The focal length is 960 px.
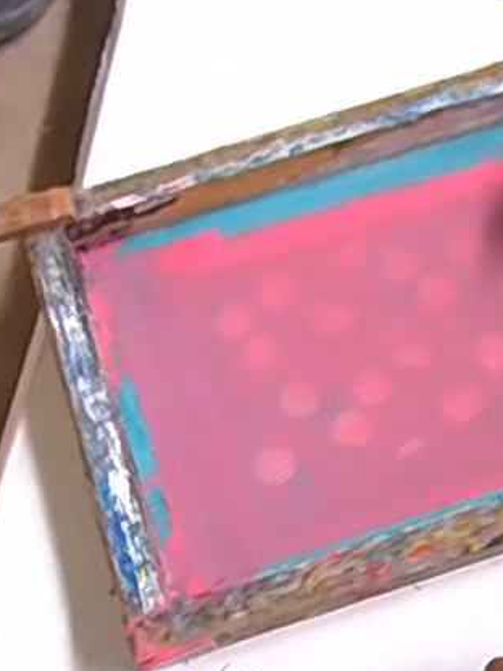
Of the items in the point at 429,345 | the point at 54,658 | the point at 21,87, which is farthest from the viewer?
the point at 21,87

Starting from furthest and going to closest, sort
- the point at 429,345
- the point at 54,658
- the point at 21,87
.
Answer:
the point at 21,87 → the point at 429,345 → the point at 54,658

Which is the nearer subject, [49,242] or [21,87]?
[49,242]

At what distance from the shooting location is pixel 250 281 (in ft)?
2.43

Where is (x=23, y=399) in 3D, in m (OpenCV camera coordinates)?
(-0.172, 0.049, 0.739)

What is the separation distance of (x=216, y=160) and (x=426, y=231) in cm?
16.7

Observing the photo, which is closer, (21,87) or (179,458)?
(179,458)

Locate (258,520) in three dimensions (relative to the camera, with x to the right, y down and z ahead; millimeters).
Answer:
(5, 128, 660)

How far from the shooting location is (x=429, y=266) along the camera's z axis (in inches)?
28.67

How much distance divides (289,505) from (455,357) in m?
0.17

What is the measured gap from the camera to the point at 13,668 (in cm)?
64.5

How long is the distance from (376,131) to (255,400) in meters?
0.23

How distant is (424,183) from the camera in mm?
754

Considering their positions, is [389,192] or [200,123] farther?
[200,123]

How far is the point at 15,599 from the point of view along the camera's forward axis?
0.67m

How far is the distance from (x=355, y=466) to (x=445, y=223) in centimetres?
19.9

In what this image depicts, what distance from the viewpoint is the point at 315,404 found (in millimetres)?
699

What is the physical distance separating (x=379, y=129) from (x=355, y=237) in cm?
8.6

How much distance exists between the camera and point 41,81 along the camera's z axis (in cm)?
94.8

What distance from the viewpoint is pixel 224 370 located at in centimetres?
71.7

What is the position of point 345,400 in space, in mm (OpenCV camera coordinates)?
(69, 48, 699)

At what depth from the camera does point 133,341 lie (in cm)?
73.2

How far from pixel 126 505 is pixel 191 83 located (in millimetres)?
401
